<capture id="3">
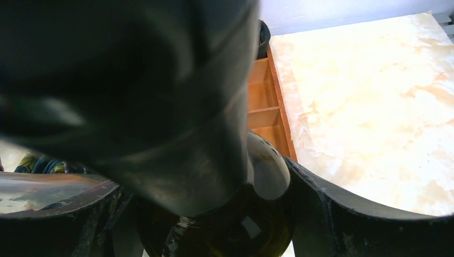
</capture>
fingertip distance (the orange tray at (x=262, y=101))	21.7 cm
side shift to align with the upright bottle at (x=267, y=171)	Right by 2.1 cm
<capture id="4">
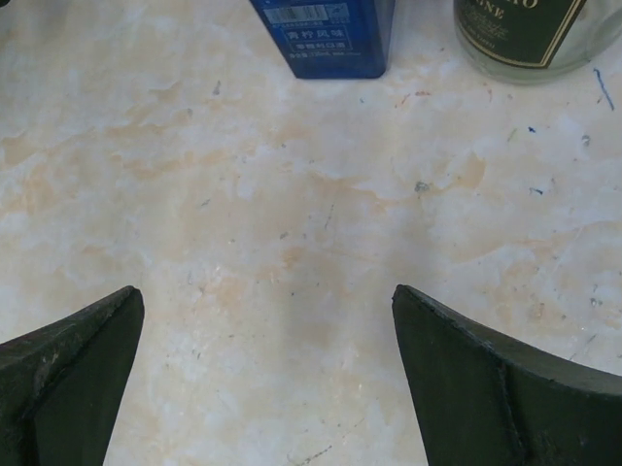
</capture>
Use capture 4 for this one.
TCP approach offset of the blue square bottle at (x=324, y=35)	13.8 cm
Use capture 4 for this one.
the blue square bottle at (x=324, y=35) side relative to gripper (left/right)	Right
